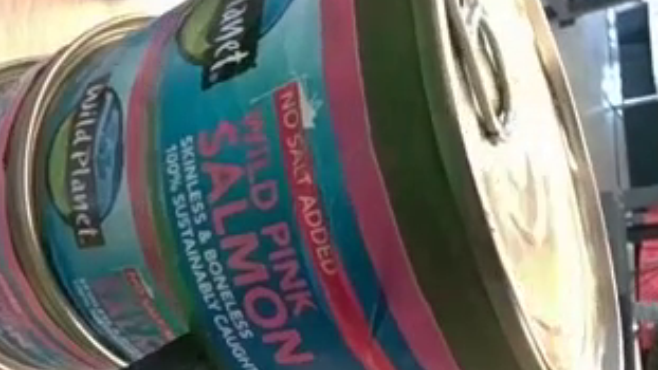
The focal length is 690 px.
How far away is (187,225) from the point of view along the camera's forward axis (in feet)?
0.331

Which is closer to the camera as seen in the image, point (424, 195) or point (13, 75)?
point (424, 195)

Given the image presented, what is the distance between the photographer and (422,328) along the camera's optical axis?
8.7 cm

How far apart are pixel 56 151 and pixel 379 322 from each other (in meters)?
0.070

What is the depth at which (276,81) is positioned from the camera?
9.2 cm

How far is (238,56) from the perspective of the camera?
0.098 metres

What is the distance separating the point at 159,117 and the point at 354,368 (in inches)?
1.84

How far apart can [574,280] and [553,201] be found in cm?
1.4

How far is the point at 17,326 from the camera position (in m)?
0.145

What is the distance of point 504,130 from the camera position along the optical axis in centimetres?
9.8

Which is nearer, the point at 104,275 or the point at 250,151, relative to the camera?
the point at 250,151

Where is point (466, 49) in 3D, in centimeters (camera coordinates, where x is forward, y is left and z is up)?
(9.0, -1.8, 1.7)

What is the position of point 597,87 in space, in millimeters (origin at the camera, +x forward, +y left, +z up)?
(4470, -1781, 643)

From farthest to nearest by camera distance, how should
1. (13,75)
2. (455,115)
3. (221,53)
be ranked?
(13,75)
(221,53)
(455,115)

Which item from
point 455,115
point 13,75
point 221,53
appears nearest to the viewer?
point 455,115

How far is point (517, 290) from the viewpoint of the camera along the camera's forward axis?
0.084 m

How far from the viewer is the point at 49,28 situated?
23.9cm

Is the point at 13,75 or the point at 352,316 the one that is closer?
the point at 352,316

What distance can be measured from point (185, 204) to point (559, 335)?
0.057 meters

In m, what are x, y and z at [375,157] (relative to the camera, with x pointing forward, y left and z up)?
(0.083, -0.006, 0.003)

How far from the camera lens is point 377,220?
84 millimetres

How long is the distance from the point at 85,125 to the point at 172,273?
0.033 m

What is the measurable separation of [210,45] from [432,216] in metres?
0.044
